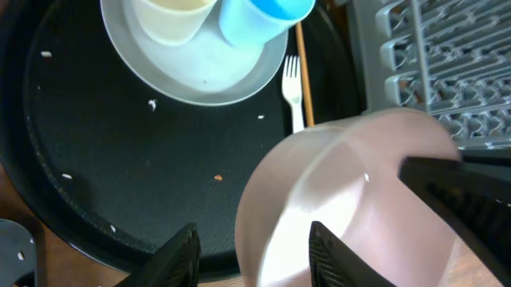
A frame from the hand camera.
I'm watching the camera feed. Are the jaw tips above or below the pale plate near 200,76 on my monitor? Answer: Below.
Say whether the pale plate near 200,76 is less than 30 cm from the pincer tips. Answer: Yes.
